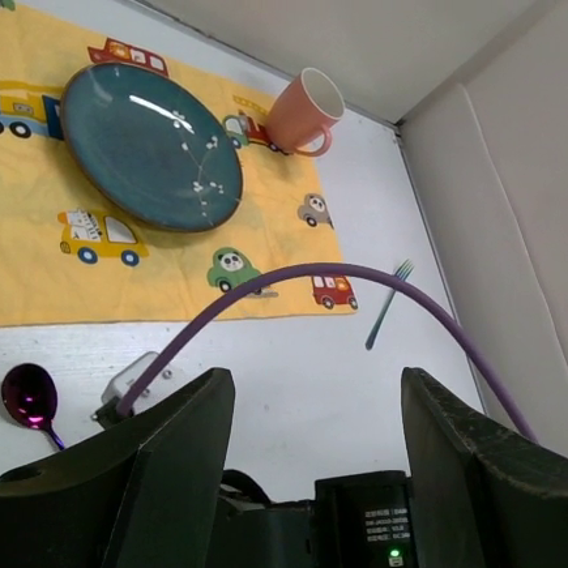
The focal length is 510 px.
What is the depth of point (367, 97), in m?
1.008
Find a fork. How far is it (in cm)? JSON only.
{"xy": [406, 267], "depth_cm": 88.4}
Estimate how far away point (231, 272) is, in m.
0.610
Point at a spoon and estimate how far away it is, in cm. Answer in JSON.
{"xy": [30, 394], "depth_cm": 40.8}
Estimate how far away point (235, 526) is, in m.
0.241
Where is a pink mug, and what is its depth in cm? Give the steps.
Location: (308, 107)
Edge pixels: (290, 152), (323, 74)
Apparent size = √((323 - 290)² + (152 - 74)²) = 85 px
Physical size ≈ 11.8 cm
Distance = focal length · physical size / apparent size = 510 · 11.8 / 85 = 70.8 cm
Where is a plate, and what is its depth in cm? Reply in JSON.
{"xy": [142, 137], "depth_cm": 58.0}
